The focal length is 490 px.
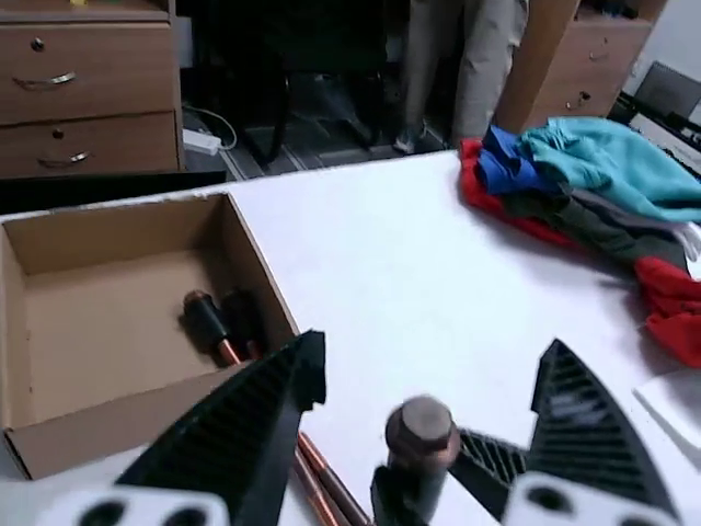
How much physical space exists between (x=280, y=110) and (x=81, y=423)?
1522mm

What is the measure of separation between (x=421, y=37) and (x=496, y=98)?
334 millimetres

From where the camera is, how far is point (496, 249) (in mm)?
477

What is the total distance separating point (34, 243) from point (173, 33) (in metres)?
0.862

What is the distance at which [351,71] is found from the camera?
1.706 meters

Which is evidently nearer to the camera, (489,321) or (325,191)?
(489,321)

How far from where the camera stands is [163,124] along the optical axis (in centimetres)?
117.5

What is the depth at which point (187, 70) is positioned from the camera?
2.015 m

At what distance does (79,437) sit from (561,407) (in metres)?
0.248

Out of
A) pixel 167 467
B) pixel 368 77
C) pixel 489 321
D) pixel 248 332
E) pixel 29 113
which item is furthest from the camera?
pixel 368 77

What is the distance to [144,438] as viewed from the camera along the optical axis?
0.284 metres

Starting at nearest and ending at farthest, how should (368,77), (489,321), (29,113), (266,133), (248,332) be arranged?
(248,332) → (489,321) → (29,113) → (266,133) → (368,77)

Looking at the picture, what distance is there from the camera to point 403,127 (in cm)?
196.8

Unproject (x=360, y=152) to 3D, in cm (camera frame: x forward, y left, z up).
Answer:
(195.2, -3.9, 43.5)

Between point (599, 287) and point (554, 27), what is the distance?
4.739 feet

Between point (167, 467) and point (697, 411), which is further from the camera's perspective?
point (697, 411)

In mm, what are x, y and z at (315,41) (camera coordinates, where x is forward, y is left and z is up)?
(1672, 119, 747)

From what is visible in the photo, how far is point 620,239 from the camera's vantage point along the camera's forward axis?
18.06 inches

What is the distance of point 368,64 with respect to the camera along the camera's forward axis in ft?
5.632

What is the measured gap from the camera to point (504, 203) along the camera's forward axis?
1.605 ft

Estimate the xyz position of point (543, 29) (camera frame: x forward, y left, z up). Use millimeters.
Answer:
(1637, -635, 771)

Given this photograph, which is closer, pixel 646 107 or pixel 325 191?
pixel 325 191

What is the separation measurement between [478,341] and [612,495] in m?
0.320
